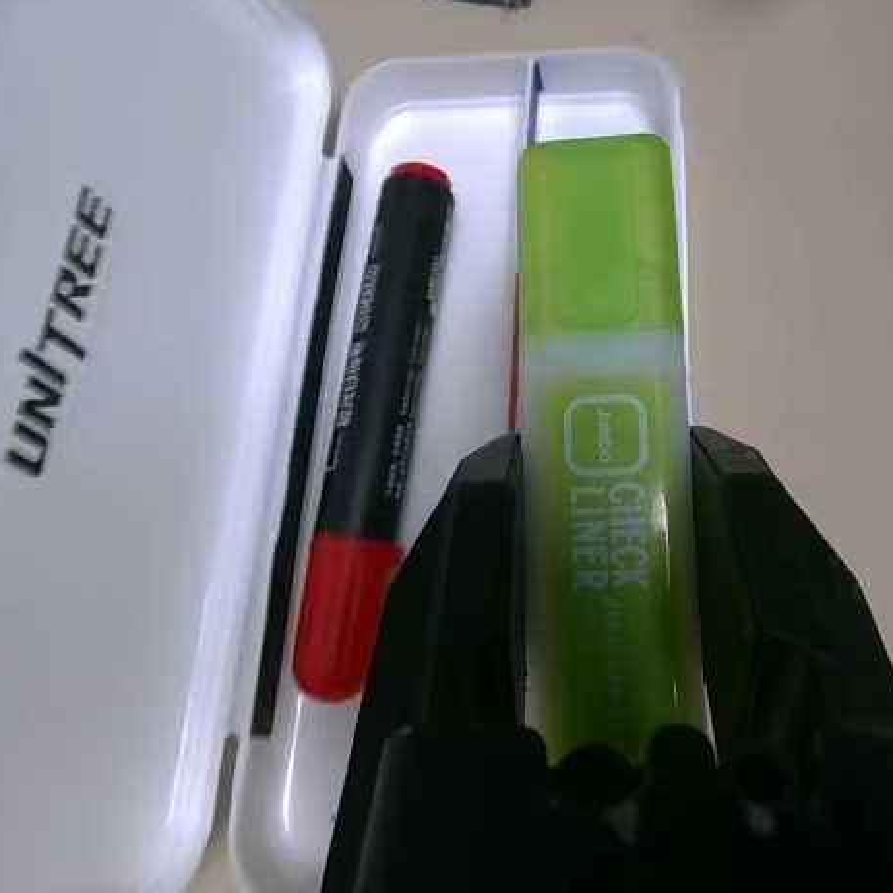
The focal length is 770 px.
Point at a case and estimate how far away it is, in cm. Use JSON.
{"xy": [134, 152], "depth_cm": 14.5}
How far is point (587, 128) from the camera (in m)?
0.197
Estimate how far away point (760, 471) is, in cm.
10.1
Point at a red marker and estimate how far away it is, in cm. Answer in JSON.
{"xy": [355, 553], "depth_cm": 15.2}
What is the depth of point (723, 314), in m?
0.181
